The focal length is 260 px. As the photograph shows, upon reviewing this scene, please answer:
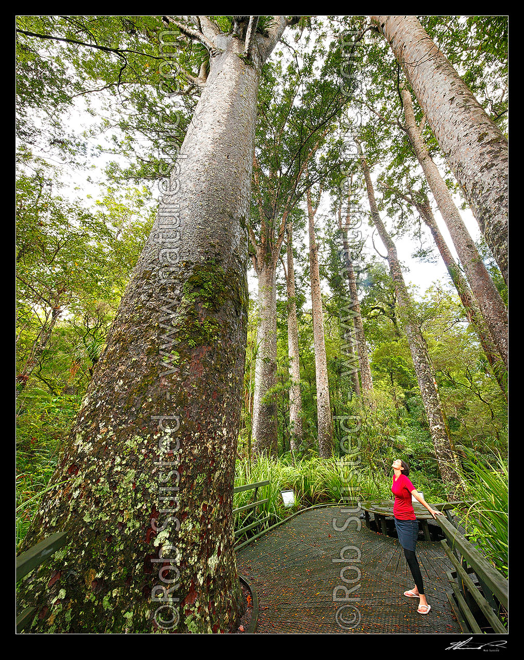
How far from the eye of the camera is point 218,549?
1.12 metres

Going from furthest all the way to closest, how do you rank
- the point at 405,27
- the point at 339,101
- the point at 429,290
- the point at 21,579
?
the point at 429,290
the point at 339,101
the point at 405,27
the point at 21,579

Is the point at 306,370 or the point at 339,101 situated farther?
the point at 306,370

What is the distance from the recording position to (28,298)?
15.7 feet

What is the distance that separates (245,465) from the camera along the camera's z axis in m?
4.29

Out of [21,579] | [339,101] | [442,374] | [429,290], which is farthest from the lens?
[429,290]

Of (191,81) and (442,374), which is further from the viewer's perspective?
(442,374)

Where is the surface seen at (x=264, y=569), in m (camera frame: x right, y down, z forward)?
(0.02, 2.32, 2.51)

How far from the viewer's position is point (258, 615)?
68.4 inches

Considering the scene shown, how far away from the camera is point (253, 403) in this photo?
5.78 m

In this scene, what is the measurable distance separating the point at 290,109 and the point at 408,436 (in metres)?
10.7

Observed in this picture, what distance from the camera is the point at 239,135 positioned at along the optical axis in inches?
89.8

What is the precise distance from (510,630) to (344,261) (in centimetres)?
940

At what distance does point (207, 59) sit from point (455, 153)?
4037mm

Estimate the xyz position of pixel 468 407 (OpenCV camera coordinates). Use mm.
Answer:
(6071, 2294, 7594)

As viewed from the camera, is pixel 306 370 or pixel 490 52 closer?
pixel 490 52

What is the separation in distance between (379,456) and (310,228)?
24.3 feet

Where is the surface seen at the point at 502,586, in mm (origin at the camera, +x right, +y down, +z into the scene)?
(926, 989, 997)

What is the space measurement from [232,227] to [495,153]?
1.99 meters

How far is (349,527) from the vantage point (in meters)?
3.70

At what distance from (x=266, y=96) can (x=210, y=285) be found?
25.4 feet

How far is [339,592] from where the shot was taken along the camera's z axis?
2.07 metres

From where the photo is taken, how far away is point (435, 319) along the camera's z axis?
8.32 metres
